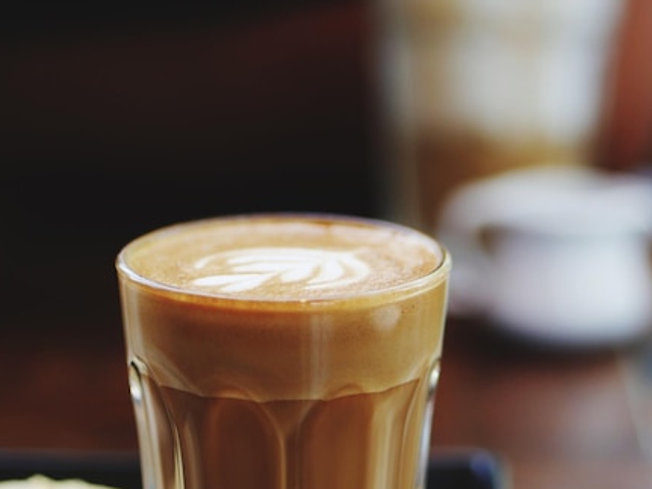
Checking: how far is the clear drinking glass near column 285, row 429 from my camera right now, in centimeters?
39.0
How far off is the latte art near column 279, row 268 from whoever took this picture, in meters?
0.403
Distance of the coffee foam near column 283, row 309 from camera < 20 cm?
no
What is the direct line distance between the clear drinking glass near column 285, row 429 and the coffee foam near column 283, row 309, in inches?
1.2
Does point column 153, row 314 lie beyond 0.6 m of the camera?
no
